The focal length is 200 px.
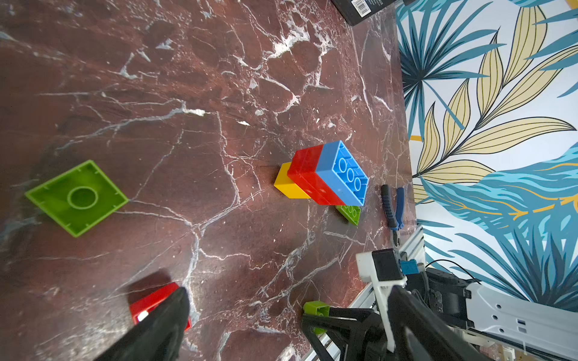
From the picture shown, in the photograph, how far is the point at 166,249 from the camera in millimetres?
172

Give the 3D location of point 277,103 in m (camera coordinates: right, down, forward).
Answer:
(-0.016, -0.096, 0.271)

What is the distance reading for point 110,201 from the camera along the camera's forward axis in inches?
5.28

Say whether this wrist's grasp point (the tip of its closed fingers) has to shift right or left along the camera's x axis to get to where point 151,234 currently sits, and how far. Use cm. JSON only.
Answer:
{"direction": "left", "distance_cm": 11.2}

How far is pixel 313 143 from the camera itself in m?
0.321

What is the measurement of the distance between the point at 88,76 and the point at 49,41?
0.024 meters

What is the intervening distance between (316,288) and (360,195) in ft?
0.549

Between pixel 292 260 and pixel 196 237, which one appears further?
pixel 292 260

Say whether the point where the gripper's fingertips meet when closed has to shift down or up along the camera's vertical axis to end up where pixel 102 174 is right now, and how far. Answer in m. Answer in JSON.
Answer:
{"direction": "up", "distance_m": 0.054}

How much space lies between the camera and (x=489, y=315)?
1.103 feet

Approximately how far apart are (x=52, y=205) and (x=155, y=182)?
59mm

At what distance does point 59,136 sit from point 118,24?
9.2 centimetres

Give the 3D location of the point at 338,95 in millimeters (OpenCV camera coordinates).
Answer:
(93, -149, 383)

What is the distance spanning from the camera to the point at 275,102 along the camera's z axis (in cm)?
26.9

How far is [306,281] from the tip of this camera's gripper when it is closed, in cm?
21.4

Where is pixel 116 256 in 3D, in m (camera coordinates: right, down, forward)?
(-0.127, 0.053, 0.149)

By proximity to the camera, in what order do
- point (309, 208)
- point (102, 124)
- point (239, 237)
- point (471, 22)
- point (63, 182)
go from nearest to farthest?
point (63, 182), point (102, 124), point (239, 237), point (309, 208), point (471, 22)

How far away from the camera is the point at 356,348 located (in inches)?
8.08

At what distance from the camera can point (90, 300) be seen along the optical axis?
5.45 inches

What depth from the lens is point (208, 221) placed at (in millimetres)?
198

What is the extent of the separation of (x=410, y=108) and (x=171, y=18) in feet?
2.469

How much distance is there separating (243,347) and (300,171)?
185 mm

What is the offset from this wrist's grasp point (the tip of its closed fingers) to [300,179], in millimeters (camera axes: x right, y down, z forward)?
(12, -51, 119)

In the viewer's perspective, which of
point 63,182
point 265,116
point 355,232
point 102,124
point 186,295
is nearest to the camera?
point 186,295

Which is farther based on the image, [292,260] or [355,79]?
[355,79]

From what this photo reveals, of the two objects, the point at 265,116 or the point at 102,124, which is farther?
the point at 265,116

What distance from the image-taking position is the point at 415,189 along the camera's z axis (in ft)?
2.396
